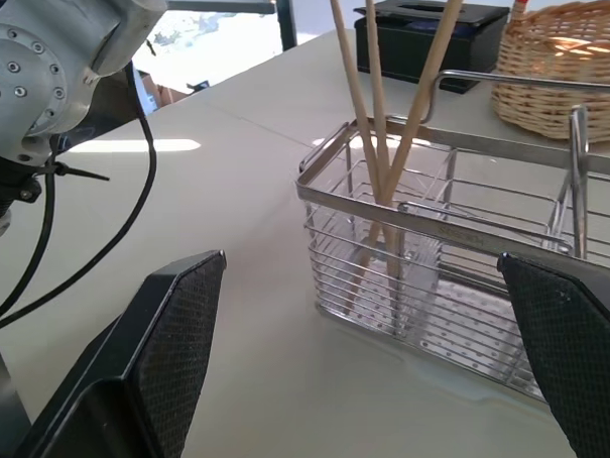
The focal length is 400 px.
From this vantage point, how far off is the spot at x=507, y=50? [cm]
46.8 centimetres.

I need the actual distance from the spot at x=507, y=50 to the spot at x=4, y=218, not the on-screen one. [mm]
520 millimetres.

